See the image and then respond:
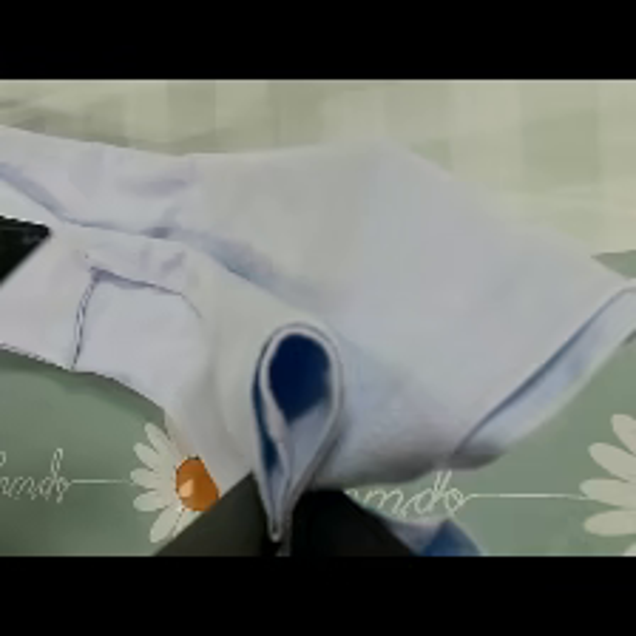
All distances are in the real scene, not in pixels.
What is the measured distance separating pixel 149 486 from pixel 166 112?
28.3 centimetres

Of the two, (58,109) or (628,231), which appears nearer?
(628,231)

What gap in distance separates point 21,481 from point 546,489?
41.5 cm

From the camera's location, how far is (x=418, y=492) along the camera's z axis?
16.28 inches

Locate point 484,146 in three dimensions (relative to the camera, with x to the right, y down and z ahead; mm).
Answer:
(124, -123, 388)

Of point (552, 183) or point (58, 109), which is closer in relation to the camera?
point (552, 183)

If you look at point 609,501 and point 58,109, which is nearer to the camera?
point 609,501

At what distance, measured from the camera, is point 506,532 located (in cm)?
39.0

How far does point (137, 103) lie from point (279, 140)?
0.125 meters

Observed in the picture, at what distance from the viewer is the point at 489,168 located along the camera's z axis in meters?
0.387

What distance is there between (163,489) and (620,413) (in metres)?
0.316

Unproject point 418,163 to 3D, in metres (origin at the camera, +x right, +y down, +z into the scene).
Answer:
(0.089, -0.119, 0.406)

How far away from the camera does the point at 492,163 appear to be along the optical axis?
1.268 ft

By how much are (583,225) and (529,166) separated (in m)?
0.046

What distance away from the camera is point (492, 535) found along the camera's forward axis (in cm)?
39.3

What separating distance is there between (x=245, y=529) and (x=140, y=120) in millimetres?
420

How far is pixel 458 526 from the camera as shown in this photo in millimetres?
402

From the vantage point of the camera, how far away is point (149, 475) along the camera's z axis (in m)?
0.502

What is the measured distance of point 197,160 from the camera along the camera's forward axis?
46.1 centimetres

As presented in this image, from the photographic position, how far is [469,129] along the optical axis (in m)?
0.391

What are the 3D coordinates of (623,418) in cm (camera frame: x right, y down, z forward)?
(19.2, 3.6, 36.1)
